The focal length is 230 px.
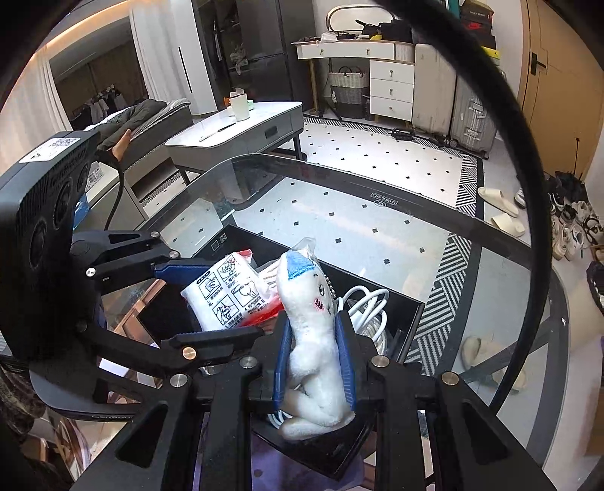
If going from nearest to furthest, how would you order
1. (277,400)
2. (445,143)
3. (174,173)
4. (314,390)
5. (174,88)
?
(277,400)
(314,390)
(445,143)
(174,173)
(174,88)

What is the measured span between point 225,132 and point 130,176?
3.115ft

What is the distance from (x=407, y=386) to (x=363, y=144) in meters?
1.535

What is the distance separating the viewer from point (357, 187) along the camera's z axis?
0.362m

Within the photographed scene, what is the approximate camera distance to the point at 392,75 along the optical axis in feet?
3.874

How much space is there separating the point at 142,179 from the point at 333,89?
5.599 ft

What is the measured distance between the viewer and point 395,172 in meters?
1.100

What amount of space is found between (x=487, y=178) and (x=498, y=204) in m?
0.313

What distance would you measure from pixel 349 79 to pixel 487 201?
4.465 ft

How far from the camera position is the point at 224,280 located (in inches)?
5.10

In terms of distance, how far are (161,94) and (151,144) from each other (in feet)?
6.842

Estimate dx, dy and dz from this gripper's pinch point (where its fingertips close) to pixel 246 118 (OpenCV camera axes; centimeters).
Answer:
(-31.0, -69.6, 76.0)

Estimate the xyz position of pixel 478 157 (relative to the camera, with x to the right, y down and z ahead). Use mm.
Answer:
(1179, -743, 1223)

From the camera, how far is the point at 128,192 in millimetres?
471

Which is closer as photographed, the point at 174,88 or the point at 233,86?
the point at 233,86

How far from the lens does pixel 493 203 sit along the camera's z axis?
899 mm

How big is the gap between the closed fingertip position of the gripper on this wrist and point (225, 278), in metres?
0.059

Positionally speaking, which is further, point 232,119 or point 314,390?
point 232,119

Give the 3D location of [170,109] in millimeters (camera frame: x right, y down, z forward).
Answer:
(-1073, -1140, 1210)

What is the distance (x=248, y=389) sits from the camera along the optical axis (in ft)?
0.225

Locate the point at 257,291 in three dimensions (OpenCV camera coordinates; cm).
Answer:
(-3.2, 1.7, 13.2)

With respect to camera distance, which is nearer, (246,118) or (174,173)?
(246,118)

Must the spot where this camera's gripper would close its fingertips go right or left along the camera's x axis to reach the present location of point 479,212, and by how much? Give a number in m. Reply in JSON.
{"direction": "right", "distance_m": 0.793}

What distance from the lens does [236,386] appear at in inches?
2.56

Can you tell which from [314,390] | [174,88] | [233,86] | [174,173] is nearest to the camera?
[314,390]

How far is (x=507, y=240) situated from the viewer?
0.264m

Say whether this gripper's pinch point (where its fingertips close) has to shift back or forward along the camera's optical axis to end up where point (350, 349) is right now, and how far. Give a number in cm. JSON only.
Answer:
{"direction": "back", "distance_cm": 4.2}
